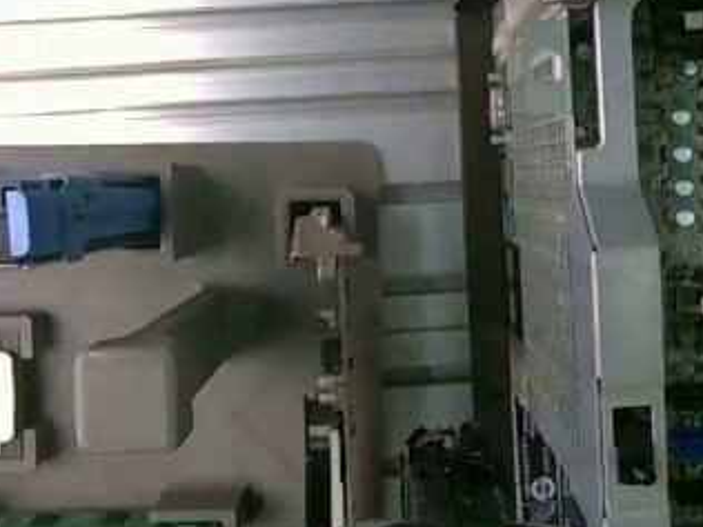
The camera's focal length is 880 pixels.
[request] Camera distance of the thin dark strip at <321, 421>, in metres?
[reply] The thin dark strip at <321, 421> sits about 0.316 m away.
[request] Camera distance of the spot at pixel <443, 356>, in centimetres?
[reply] Approximately 38.6 cm.
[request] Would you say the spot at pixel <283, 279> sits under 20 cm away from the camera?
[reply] No
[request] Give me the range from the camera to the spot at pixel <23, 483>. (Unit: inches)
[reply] I'd say 15.4 in.
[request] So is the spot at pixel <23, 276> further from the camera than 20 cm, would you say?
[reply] Yes
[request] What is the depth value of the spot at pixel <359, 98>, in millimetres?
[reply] That's 376 mm.
